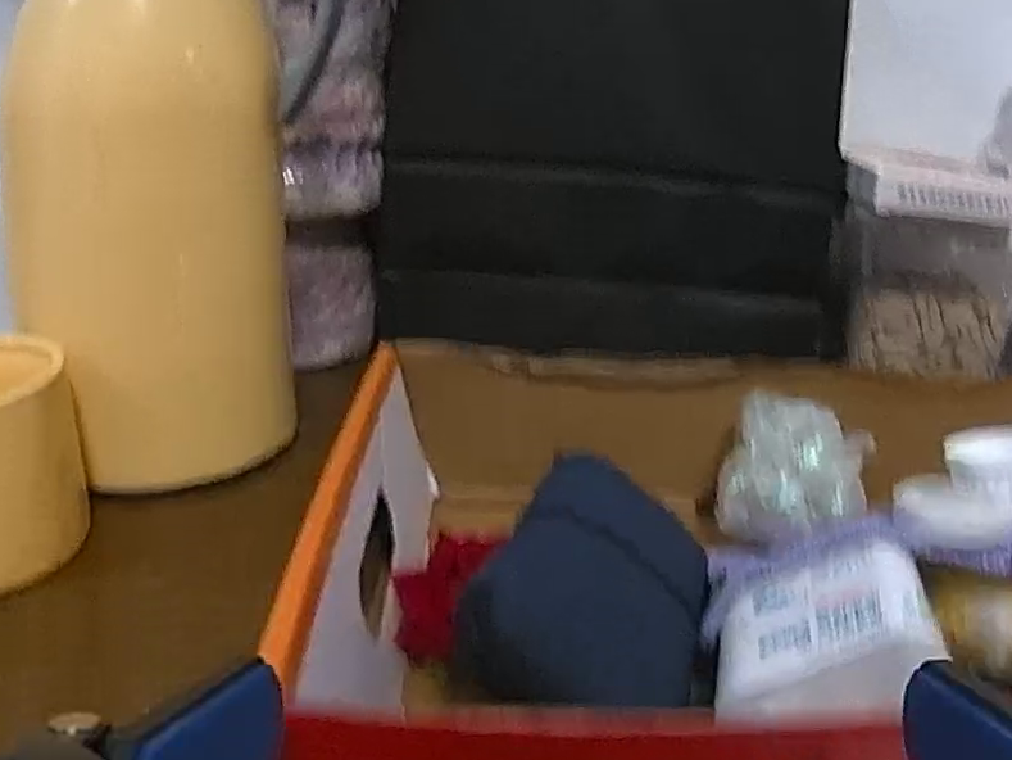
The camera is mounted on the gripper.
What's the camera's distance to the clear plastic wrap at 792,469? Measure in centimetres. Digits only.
35.9
